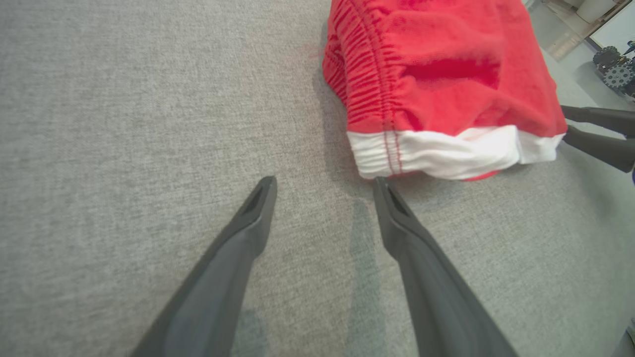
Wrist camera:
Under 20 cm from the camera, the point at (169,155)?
Yes.

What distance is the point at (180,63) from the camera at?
12.0 cm.

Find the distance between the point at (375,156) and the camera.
9.4 cm.

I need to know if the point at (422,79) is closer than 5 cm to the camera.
No.

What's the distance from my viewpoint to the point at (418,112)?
8.8 cm.

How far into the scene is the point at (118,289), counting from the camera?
7.4 cm.

